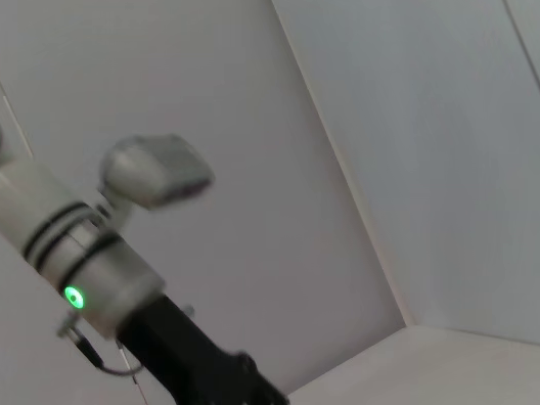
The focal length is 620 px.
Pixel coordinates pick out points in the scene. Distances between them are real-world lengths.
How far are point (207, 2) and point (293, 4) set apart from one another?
11.6 cm

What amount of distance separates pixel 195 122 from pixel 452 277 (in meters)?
0.383

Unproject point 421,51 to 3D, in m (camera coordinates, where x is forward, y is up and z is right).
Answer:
(0.654, 0.160, 0.161)

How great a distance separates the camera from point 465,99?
0.623 metres

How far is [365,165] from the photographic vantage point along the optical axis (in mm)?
842

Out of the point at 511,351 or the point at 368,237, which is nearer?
the point at 511,351

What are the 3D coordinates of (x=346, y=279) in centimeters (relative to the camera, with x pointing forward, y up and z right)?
(88.9, -11.1, 11.0)

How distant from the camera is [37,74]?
75.3 centimetres

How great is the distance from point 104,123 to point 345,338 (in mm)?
441

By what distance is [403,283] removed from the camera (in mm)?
871

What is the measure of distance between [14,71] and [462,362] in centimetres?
61.9

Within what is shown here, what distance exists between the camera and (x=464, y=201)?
0.684 m

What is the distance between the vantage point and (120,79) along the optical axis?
2.579 feet

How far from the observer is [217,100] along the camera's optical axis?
0.831 meters

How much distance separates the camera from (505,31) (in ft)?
1.812

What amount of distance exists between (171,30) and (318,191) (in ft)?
0.971

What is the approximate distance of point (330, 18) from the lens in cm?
77.9

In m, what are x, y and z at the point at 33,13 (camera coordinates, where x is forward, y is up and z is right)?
(0.755, 0.226, -0.283)

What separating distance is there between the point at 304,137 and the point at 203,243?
209mm
